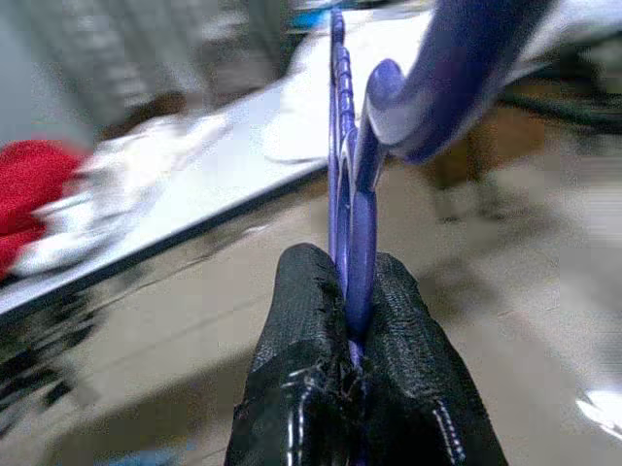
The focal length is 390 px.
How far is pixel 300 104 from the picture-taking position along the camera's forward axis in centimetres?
60.8

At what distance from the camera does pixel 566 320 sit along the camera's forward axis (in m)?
0.89

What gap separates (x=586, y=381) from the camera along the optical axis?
798 millimetres

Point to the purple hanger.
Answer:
(350, 194)

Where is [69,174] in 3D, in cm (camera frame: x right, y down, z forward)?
(-38.6, -8.8, 62.6)

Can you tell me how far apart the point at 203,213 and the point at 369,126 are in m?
0.43

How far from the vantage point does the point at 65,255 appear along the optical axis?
18.65 inches

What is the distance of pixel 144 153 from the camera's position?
695 millimetres

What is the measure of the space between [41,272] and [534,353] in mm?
941

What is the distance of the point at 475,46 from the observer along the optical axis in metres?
0.04

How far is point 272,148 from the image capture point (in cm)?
57.4

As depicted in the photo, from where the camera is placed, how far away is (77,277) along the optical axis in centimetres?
45.4

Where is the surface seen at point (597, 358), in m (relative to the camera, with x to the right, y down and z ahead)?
(0.591, 0.268, 0.817)

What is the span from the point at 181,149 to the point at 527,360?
85.2 cm

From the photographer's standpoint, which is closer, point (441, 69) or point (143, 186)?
point (441, 69)

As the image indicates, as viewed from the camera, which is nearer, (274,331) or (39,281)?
(274,331)

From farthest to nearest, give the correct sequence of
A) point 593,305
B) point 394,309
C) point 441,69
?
1. point 593,305
2. point 394,309
3. point 441,69
